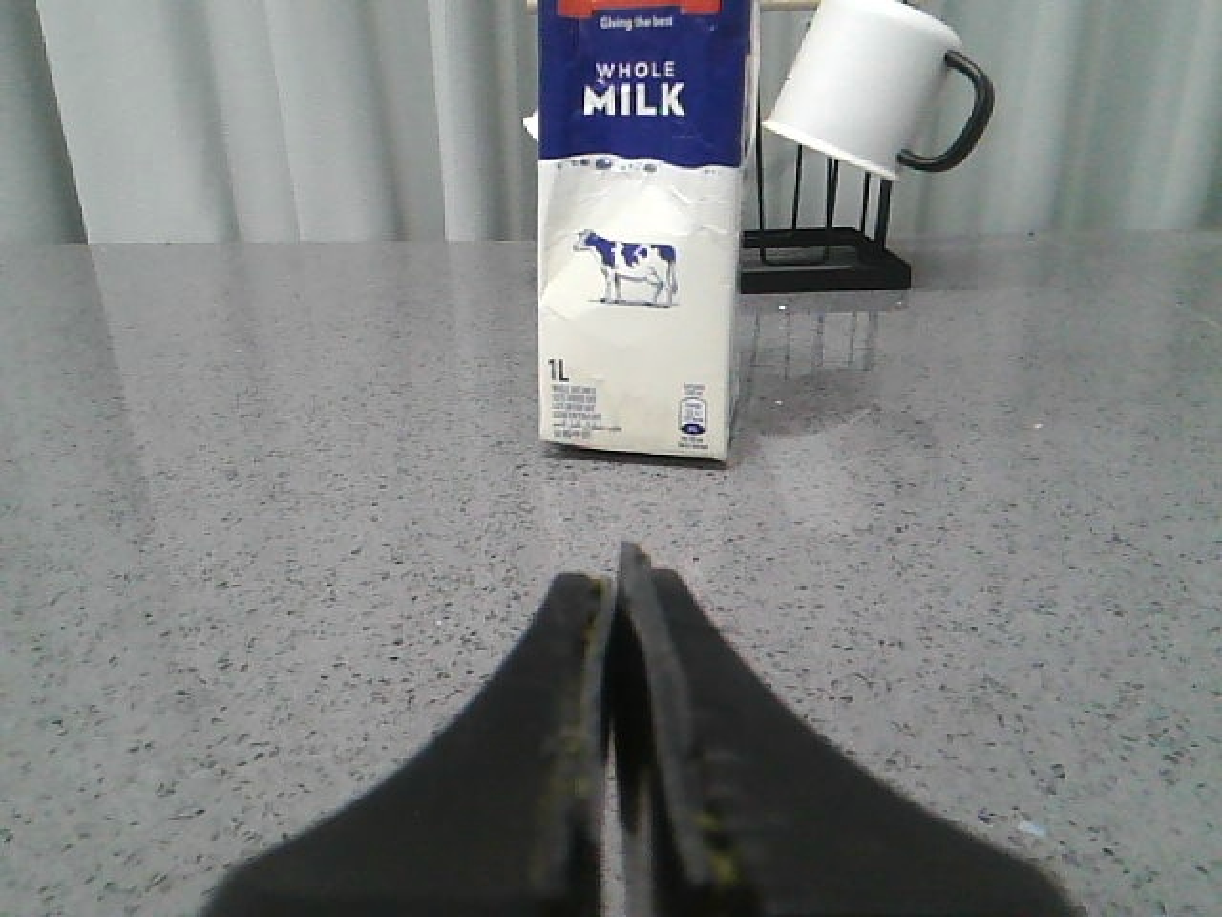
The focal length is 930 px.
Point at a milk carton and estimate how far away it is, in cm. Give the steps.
Pixel: (646, 81)
Endpoints: (539, 230), (739, 230)
Span in pixels = 739 - 539 = 200 px
Physical span ≈ 7.3 cm
Depth = focal length × physical span / span in pixels = 930 × 7.3 / 200 = 33.9 cm
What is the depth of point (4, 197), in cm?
75.8
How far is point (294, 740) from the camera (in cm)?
22.7
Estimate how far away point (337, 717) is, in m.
0.23
